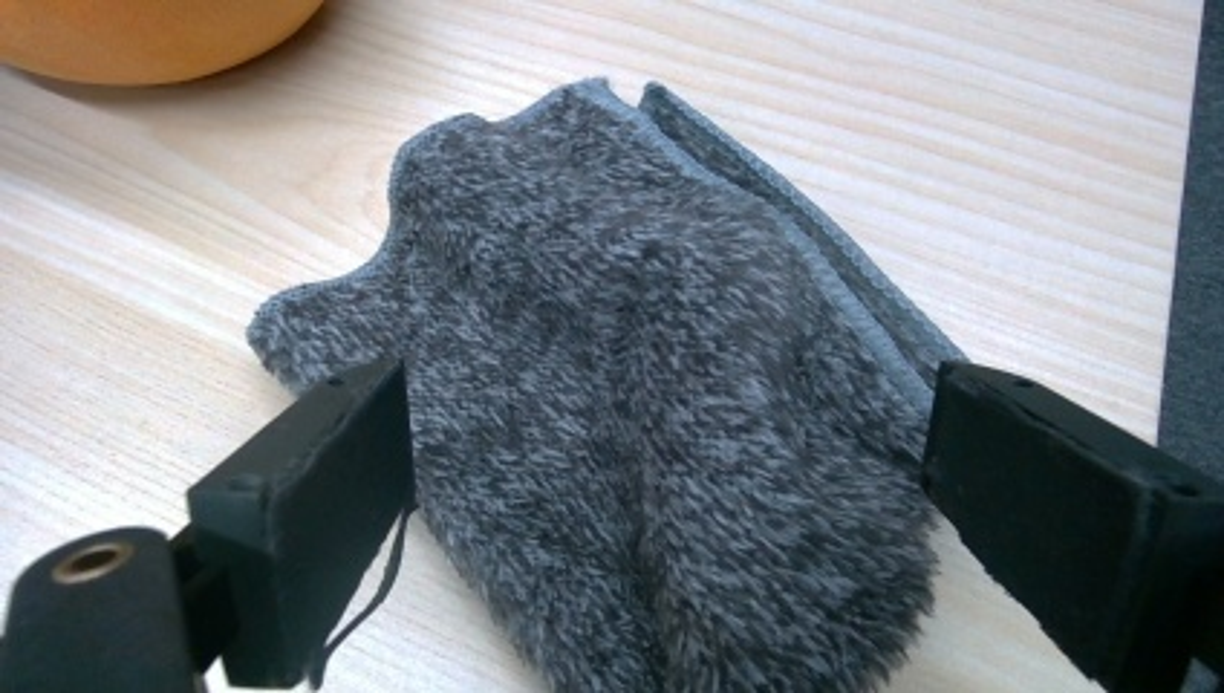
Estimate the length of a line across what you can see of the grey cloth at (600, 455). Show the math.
True size ≈ 12.2 cm
Opposite edges: (468, 585), (835, 226)
Size in pixels = √((835 − 468)² + (585 − 226)²) = 513 px
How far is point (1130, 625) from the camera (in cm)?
6.3
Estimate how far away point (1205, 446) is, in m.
0.154
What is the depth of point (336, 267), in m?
0.180
